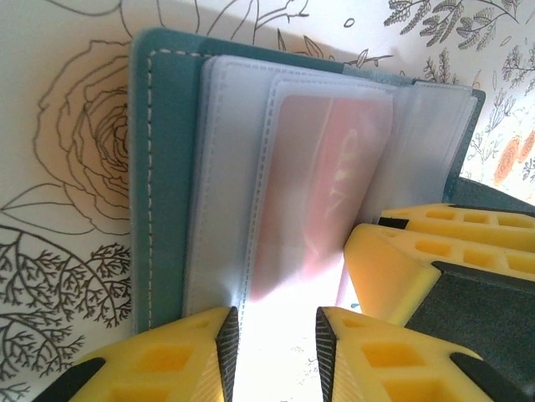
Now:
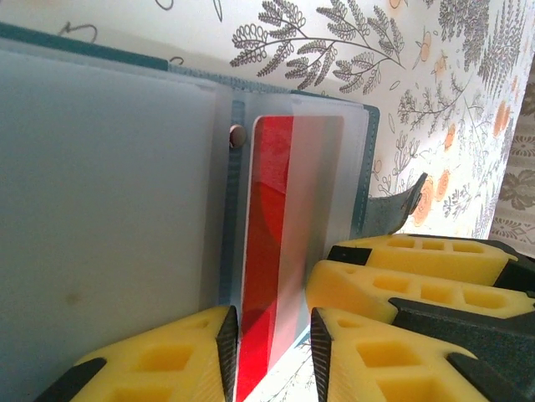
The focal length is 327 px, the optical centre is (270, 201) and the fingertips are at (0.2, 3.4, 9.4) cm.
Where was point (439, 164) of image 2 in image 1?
[528, 125]
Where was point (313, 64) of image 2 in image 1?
[442, 21]
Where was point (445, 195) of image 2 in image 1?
[528, 157]
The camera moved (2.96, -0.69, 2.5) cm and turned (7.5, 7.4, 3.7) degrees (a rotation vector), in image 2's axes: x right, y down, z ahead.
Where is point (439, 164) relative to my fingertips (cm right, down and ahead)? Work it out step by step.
In image 1: (528, 125)
Lens distortion: small, but the shift is too small to rely on once the turn is undone
Depth ≈ 24.1 cm
Right of the camera = (x - centre x) · depth / focal length = (439 - 270) · 24.1 / 327 = 12.5 cm
Down from the camera = (y - centre y) · depth / focal length = (164 - 201) · 24.1 / 327 = -2.7 cm
From the fingertips = (right, down, depth) - fingertips = (12.5, -2.7, 24.1) - (0.2, 3.4, 9.4) = (12.3, -6.1, 14.7) cm
Would closing now pinch that exact spot? no
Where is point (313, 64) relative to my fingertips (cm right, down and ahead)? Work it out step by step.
In image 1: (442, 21)
Lens distortion: small
With the camera's turn undone = (442, 21) rotated by (-7.5, -7.4, -3.7) degrees = (374, 73)
Disparity in x = 374 - 313 = 61 px
Pixels from centre = 374 - 270 = 104 px
Depth = (focal length · move right - pixels from centre · move ahead) / disparity = (327 · 2.96 - 104 · 2.5) / 61 = (967.92 - 260) / 61 = 707.92 / 61 = 11.6 cm
Right of the camera = (x - centre x) · depth / focal length = (313 - 270) · 11.6 / 327 = 1.5 cm
Down from the camera = (y - centre y) · depth / focal length = (64 - 201) · 11.6 / 327 = -4.9 cm
From the fingertips = (right, down, depth) - fingertips = (1.5, -4.9, 11.6) - (0.2, 3.4, 9.4) = (1.3, -8.3, 2.2) cm
Would closing now pinch that exact spot? no
